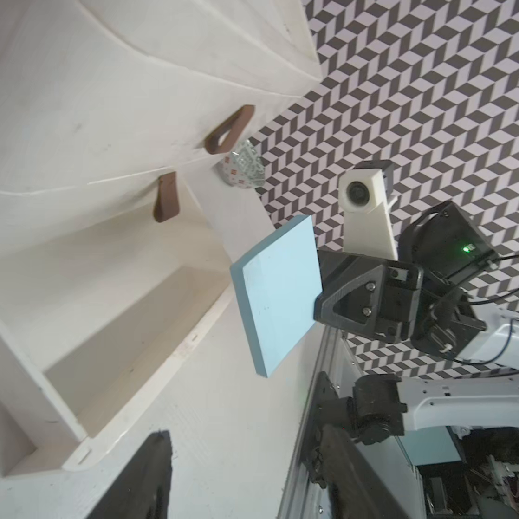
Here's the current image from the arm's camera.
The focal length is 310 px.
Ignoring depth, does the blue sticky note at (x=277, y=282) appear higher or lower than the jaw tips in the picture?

higher

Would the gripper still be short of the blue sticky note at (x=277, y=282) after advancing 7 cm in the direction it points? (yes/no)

yes

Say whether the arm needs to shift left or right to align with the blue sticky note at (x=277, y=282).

right

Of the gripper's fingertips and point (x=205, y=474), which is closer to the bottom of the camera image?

point (x=205, y=474)

